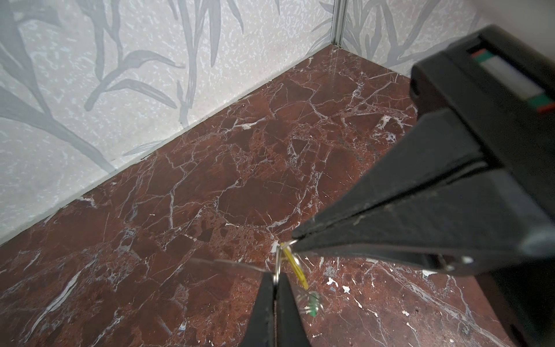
Prompt: Which of pixel (211, 239) and the green key at (314, 303) is the camera farther from?
Response: pixel (211, 239)

Prompt: Which of pixel (347, 234) and pixel (356, 118) is the camera farther from?
Response: pixel (356, 118)

Prompt: Which of pixel (380, 189) and pixel (98, 175) is the camera farther from?
Response: pixel (98, 175)

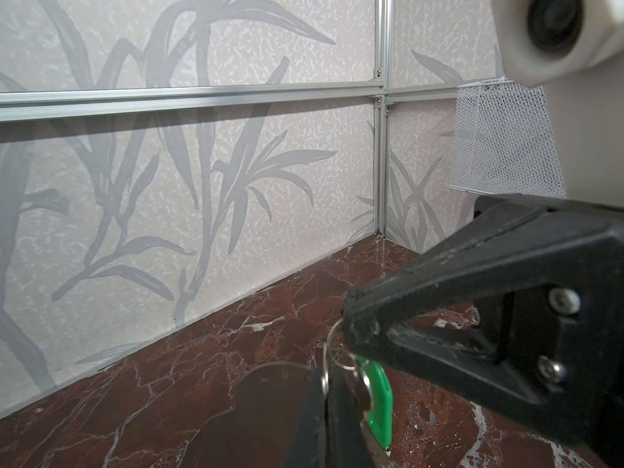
Prompt: Which of pixel (415, 98) and the marble table at (182, 397) is the camera farther from?
Response: pixel (415, 98)

Prompt: Which of pixel (158, 130) and pixel (574, 308) is the camera farther from?
Response: pixel (158, 130)

Prompt: Which of pixel (486, 225) and pixel (172, 151) is the camera farther from?
Response: pixel (172, 151)

